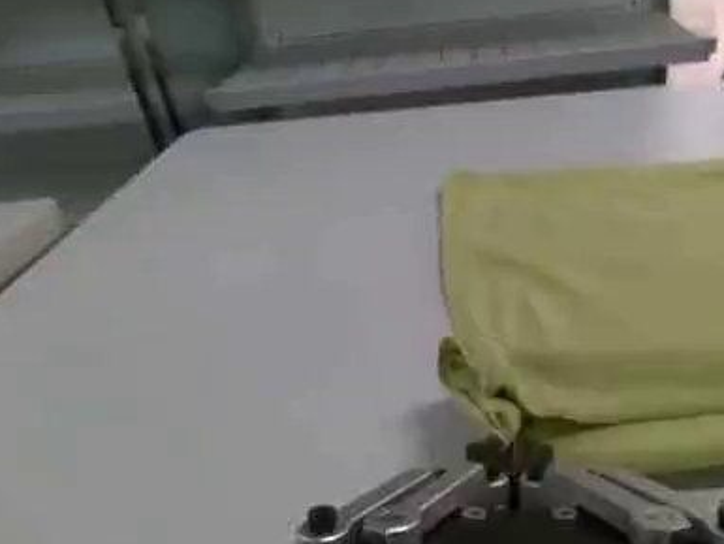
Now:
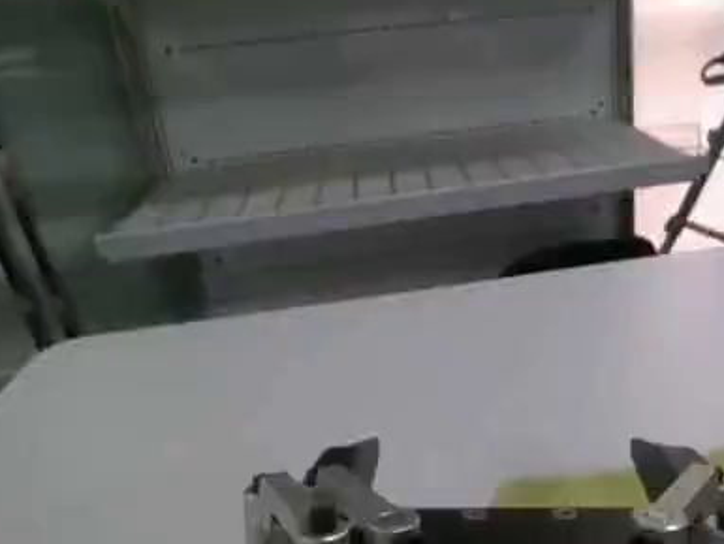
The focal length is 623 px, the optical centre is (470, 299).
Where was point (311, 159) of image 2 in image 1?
[377, 39]
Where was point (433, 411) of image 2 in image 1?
[421, 157]
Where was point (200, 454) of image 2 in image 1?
[284, 172]
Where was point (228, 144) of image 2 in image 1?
[309, 24]
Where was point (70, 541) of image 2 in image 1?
[217, 199]
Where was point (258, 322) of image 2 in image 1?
[322, 122]
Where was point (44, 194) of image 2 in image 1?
[170, 53]
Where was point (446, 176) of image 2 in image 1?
[487, 52]
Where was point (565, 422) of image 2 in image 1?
[496, 161]
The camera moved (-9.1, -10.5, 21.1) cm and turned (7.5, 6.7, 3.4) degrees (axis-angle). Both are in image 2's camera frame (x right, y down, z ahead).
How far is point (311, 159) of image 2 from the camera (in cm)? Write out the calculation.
Same point in image 1: (377, 39)
Lens distortion: small
Without the rotation = (377, 39) rotated by (-7.5, -6.7, -3.4) degrees = (294, 133)
Disparity in y = 133 - 159 = -26 px
Pixels from centre = 133 - 299 = -166 px
Depth = (focal length × move down - pixels from centre × move ahead) / disparity = (623 × (-10.5) - (-166) × 21.1) / (-26) = (-6541.5 - (-3502.6)) / (-26) = -3038.9 / (-26) = 116.9 cm
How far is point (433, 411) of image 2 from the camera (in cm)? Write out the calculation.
Same point in image 1: (421, 157)
Lens distortion: small
Without the rotation = (421, 157) rotated by (-7.5, -6.7, -3.4) degrees = (342, 244)
Disparity in y = 244 - 411 = -167 px
Pixels from centre = 244 - 299 = -55 px
Depth = (focal length × move down - pixels from centre × move ahead) / disparity = (623 × (-10.5) - (-55) × 21.1) / (-167) = (-6541.5 - (-1160.5)) / (-167) = -5381 / (-167) = 32.2 cm
